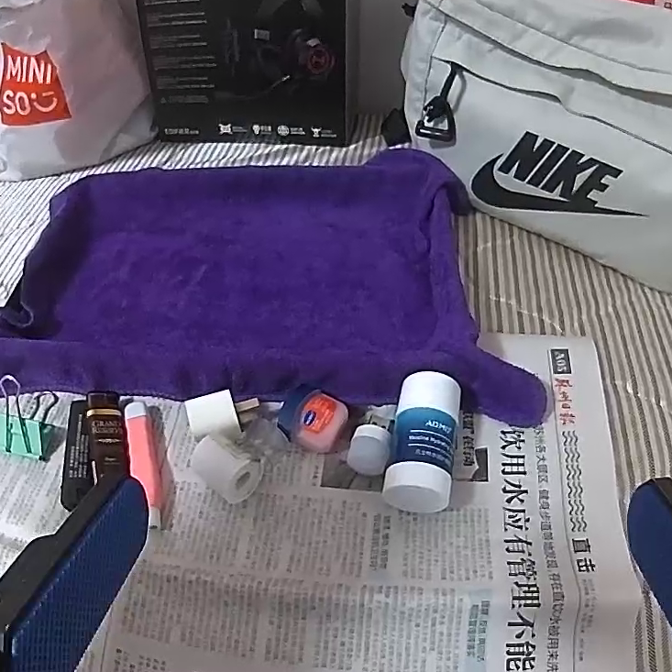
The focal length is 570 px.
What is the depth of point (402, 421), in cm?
31.1
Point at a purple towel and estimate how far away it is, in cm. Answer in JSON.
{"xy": [263, 282], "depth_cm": 41.7}
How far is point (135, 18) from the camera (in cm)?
48.4
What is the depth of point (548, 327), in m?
0.400
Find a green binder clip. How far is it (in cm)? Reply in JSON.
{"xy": [23, 435], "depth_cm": 30.1}
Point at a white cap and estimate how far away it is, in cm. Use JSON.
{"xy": [411, 485], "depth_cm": 28.1}
